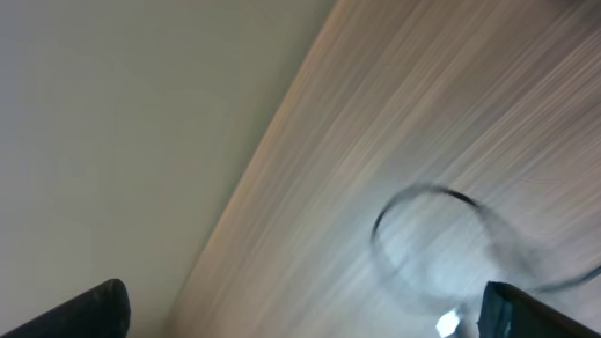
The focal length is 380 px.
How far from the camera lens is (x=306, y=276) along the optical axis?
0.495 metres

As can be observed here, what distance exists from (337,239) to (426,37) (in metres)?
0.241

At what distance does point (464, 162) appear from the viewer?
31.5 cm

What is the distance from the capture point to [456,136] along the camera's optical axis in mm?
319

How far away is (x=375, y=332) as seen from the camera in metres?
0.405

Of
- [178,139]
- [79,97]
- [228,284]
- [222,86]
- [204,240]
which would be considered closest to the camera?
[79,97]

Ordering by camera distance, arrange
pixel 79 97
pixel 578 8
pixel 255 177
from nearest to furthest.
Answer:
pixel 578 8 < pixel 79 97 < pixel 255 177

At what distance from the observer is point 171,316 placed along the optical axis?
920 mm

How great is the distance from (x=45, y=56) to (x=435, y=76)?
354 mm

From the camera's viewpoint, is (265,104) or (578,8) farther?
(265,104)

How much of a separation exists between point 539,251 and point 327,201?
0.766ft

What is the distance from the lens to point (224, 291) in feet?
2.265

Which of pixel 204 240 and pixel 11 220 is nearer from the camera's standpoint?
pixel 11 220

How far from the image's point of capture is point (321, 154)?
458 millimetres

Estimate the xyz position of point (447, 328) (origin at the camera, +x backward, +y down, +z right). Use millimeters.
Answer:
(-337, 144, 133)

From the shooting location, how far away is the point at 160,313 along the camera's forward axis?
894mm

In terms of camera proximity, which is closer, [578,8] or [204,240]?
[578,8]

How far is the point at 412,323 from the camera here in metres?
0.367

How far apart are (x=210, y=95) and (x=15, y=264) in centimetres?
38.7

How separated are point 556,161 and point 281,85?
0.336 meters

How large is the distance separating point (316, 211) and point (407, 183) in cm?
14.3

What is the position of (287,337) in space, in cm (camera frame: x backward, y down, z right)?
(-53.7, 24.0, -1.8)

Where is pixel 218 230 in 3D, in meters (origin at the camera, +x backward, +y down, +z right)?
(-0.692, 0.113, -0.150)
